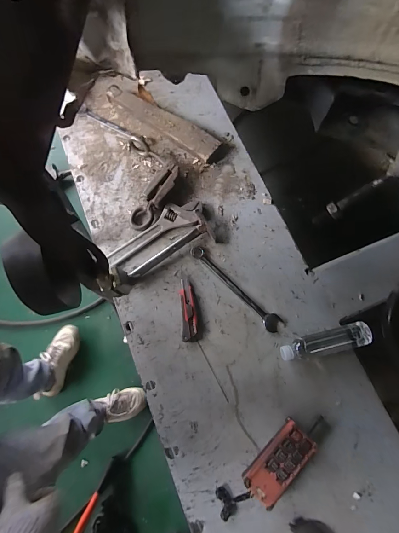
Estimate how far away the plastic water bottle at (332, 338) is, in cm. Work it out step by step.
Opposite edges: (280, 355), (371, 331)
Physical span parallel to the image plane: about 22.3 cm
Span in pixels = sqrt((371 - 280)^2 + (355 - 331)^2) = 94 px
Focal length: about 280 px
Depth = focal length * physical span / span in pixels = 280 * 22.3 / 94 = 66.4 cm
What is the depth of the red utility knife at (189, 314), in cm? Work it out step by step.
Opposite edges: (186, 278), (190, 342)
Physical span parallel to the image plane: about 15.7 cm
Span in pixels = sqrt((190 - 186)^2 + (342 - 278)^2) = 64 px
Depth = focal length * physical span / span in pixels = 280 * 15.7 / 64 = 68.7 cm
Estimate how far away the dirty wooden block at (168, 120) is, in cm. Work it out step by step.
Opposite edges: (110, 86), (222, 159)
Physical span parallel to the image plane: about 39.4 cm
Span in pixels = sqrt((222 - 110)^2 + (159 - 86)^2) = 134 px
Depth = focal length * physical span / span in pixels = 280 * 39.4 / 134 = 82.3 cm
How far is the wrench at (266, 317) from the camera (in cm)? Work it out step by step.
Opposite edges: (195, 247), (277, 329)
Physical span parallel to the image plane: about 29.8 cm
Span in pixels = sqrt((277 - 195)^2 + (329 - 247)^2) = 116 px
Depth = focal length * physical span / span in pixels = 280 * 29.8 / 116 = 71.9 cm
